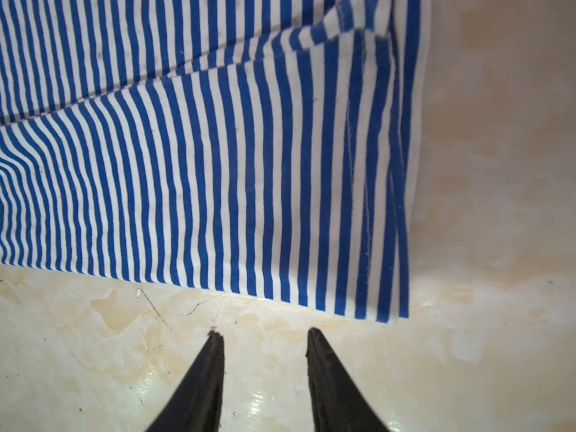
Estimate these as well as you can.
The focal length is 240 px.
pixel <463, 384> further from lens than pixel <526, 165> Yes
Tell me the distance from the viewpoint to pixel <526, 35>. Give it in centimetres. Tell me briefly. Along the camera's viewing axis, pixel <526, 35> is 9.5 cm out.
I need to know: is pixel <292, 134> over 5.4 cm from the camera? Yes
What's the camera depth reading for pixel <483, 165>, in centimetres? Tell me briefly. In camera coordinates, pixel <483, 165> has a depth of 10.8 cm.
